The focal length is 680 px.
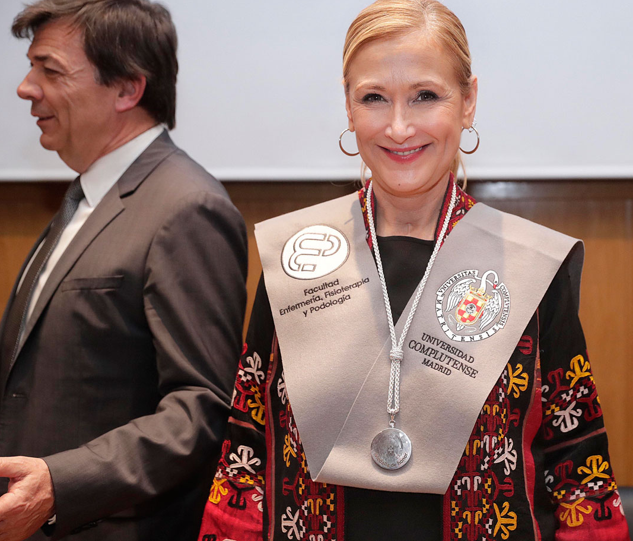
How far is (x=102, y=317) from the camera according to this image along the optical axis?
50.8 inches

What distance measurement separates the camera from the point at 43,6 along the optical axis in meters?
1.49

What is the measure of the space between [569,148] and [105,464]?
145 cm

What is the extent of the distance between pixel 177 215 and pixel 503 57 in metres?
1.10

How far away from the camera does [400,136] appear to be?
100 centimetres

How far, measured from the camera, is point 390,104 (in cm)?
103

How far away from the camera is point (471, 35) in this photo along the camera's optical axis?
1.90 meters

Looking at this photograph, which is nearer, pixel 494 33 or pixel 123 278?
pixel 123 278

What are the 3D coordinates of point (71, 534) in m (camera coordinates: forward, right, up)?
(1.17, -0.42, -0.45)

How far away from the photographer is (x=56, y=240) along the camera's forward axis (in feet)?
4.78

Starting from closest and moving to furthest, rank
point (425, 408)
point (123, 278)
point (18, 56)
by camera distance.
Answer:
1. point (425, 408)
2. point (123, 278)
3. point (18, 56)

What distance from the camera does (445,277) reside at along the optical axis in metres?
1.06

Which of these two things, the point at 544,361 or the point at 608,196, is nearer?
the point at 544,361

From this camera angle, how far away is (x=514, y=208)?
6.60ft

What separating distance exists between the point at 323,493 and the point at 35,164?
1.66 metres

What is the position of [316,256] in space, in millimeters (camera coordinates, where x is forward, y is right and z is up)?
(1152, 0, 24)

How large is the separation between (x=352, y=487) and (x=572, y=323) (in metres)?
0.41

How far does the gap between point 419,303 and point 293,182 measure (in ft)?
3.72

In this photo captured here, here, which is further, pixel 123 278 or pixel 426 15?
pixel 123 278

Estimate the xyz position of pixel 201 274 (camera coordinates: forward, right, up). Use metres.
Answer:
(1.29, -0.22, -0.01)

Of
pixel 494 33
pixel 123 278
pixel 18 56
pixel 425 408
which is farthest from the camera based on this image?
pixel 18 56

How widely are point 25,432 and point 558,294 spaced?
1023 mm

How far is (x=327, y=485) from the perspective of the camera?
100 cm
